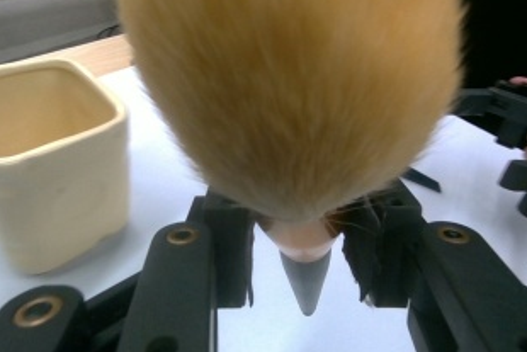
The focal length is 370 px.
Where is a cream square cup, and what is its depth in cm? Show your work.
Location: (29, 121)
Edge pixels: (4, 65), (92, 246)
Span in pixels = sqrt((92 - 4)^2 + (246 - 65)^2) = 201 px
Real span: about 12.6 cm
Distance from the camera = focal length * real span / span in pixels = 370 * 12.6 / 201 = 23.2 cm
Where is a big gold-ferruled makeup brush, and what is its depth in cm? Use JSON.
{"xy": [294, 41], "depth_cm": 4.8}
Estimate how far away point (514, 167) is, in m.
0.252
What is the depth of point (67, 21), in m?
1.653
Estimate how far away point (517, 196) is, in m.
0.432
